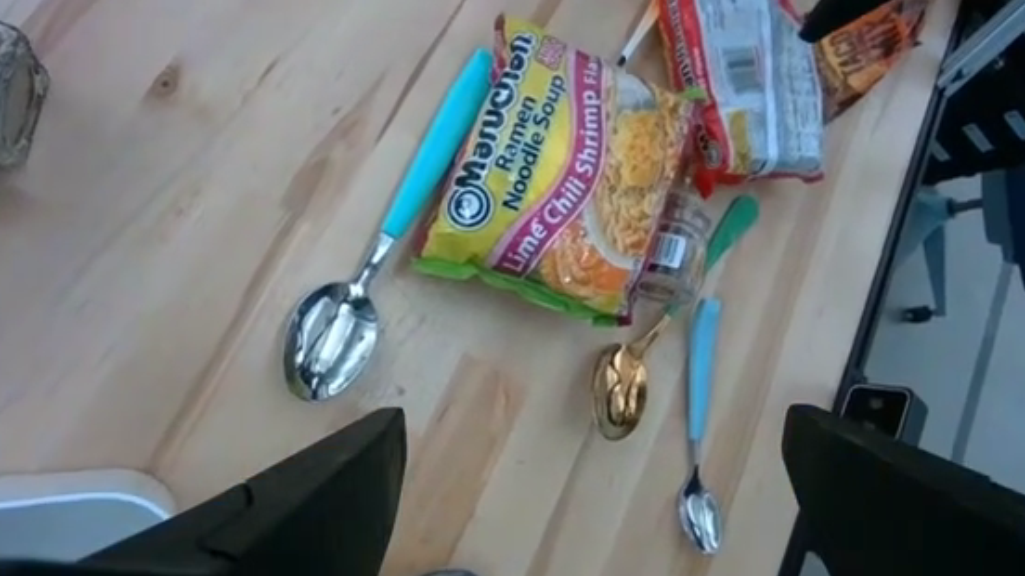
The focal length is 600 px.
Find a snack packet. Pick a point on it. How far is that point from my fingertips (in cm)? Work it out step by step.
Where the fingertips would meet: at (597, 430), depth ≈ 11.0 cm
Snack packet: at (546, 210), depth ≈ 28.5 cm
Ahead = object depth - fingertip depth = 28.5 - 11.0 = 17.5 cm
Right of the fingertips ≈ -0.8 cm
Down from the fingertips ≈ -7.3 cm
Total distance = √(ahead² + right² + down²) = √(17.5² + (-0.8)² + (-7.3)²) = 19.0 cm
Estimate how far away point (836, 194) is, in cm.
45.1
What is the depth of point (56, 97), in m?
0.232
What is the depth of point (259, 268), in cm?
26.5
